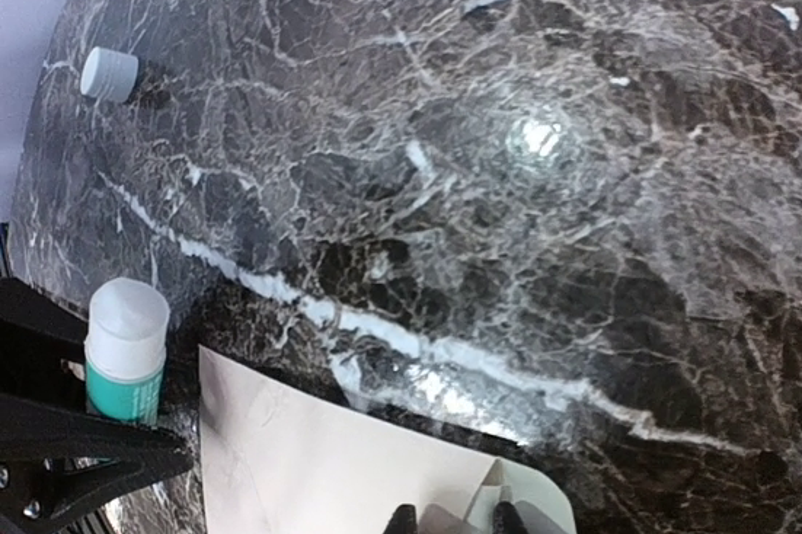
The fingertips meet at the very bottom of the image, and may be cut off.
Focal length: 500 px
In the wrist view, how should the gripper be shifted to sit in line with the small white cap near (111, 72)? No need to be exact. left 16 cm; up 9 cm
